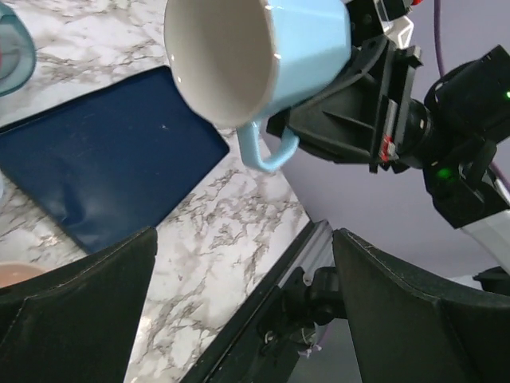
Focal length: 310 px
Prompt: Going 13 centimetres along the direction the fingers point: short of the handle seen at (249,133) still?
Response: No

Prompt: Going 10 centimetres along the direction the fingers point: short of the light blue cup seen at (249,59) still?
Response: No

